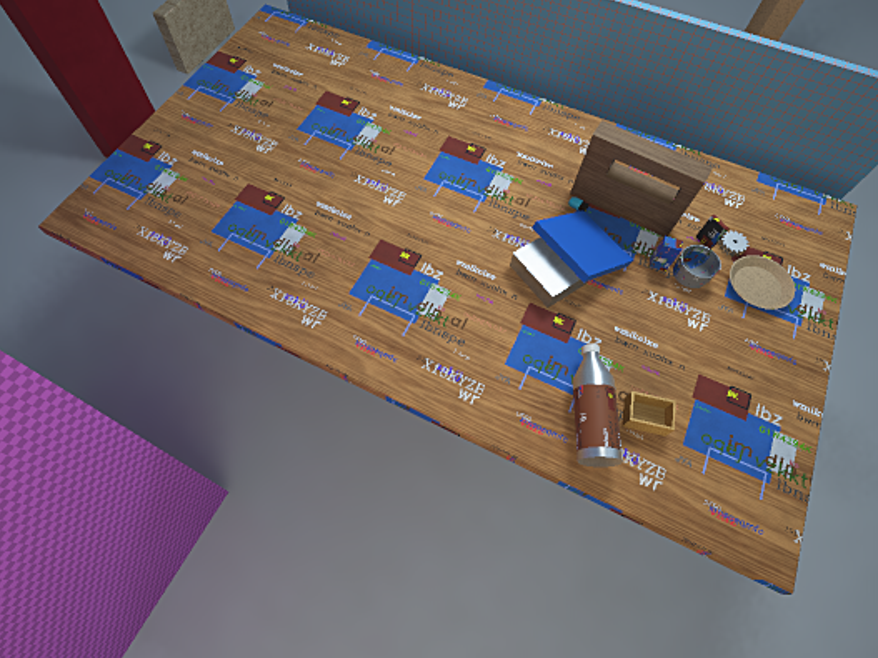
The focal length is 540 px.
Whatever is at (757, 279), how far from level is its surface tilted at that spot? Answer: 0 deg
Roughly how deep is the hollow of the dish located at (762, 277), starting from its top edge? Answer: 1.5cm
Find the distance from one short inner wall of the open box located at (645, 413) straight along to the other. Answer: 6.3cm
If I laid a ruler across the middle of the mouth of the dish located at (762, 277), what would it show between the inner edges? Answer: 11.2cm
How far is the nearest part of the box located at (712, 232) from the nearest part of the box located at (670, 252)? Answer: 9.0cm
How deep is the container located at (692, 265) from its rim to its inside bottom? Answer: 3.7cm
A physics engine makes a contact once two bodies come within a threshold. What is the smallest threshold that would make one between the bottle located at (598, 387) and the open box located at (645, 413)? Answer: 2.0cm
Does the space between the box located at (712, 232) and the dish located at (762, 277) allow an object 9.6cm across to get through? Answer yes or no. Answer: no
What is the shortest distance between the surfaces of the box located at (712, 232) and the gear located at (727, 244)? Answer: 1.4cm
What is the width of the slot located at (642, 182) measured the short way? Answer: 4.6cm
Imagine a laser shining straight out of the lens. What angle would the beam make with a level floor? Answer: 63 deg
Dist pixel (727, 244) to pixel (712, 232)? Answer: 4.6cm
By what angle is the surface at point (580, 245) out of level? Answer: 25 deg
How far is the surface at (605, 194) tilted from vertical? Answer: 0 deg
